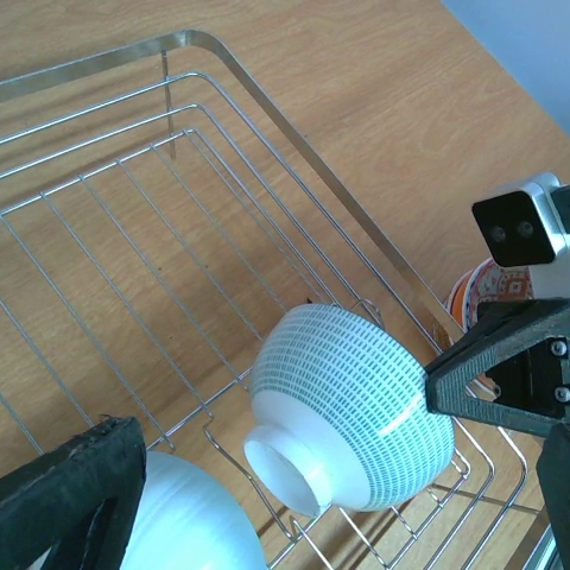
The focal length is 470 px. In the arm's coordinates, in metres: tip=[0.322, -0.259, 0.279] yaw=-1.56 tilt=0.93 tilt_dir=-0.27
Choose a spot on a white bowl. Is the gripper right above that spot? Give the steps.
White bowl: pixel (346, 436)
Where the gripper would land: (207, 475)
Offset right in the image ≈ 0.036 m
Offset up in the image ≈ 0.013 m
Image right, in the arm's axes = (cos(yaw), sin(yaw)) = (cos(-1.56), sin(-1.56)) = (0.011, -1.000)
Image up, in the arm's axes = (-sin(yaw), cos(yaw)) = (1.000, 0.011)
Move = offset right * image right + offset up * image up = 0.036 * (0.011, -1.000) + 0.013 * (1.000, 0.011) = (0.013, -0.036) m
Target = tip + move = (0.322, -0.259) + (0.013, -0.036) = (0.335, -0.295) m
Distance to move = sqrt(0.013^2 + (-0.036)^2) = 0.038 m
Lined up (within 0.02 m)? 0.038 >= 0.02, so no
